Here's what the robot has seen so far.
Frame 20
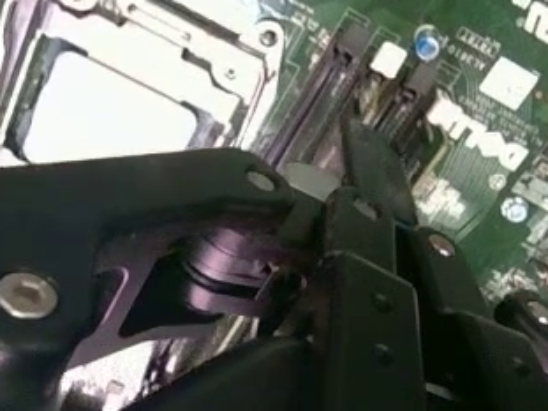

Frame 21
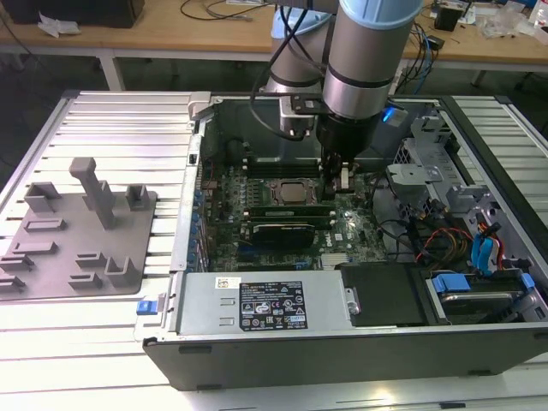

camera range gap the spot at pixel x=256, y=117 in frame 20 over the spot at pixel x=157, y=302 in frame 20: 0.10 m
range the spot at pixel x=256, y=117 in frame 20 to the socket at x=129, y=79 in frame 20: 0.04 m
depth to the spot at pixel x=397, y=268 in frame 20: 0.13 m
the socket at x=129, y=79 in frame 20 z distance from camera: 0.20 m
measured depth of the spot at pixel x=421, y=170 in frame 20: 0.18 m
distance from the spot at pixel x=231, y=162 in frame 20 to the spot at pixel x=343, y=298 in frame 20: 0.04 m
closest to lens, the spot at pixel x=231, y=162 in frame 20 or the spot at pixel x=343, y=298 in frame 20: the spot at pixel x=343, y=298 in frame 20
